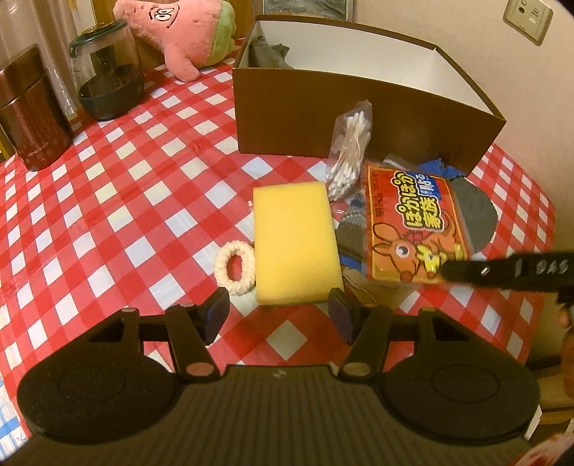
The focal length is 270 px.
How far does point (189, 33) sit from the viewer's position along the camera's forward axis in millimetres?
349

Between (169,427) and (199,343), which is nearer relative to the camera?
(169,427)

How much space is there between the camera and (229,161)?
1.030 feet

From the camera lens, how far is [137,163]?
1.020 ft

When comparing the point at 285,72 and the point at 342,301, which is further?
the point at 285,72

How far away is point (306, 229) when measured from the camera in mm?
227

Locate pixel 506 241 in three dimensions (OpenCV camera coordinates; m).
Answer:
(0.313, 0.019, 0.270)

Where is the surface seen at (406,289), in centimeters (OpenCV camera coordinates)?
(11.2, 5.4, 21.3)

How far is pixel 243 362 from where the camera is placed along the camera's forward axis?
0.202 meters

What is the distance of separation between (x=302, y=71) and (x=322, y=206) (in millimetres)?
130

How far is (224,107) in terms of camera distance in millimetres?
372

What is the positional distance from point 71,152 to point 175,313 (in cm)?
40.6

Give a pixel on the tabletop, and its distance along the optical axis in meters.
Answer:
(118, 200), 0.280 meters

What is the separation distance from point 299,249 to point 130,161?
258 millimetres

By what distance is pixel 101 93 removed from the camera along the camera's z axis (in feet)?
1.036

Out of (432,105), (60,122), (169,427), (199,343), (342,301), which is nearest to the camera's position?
(169,427)

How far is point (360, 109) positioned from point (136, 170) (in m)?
0.276

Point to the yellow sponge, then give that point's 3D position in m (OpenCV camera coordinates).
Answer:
[295,242], at (0.014, 0.011, 0.223)

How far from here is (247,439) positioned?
39 mm
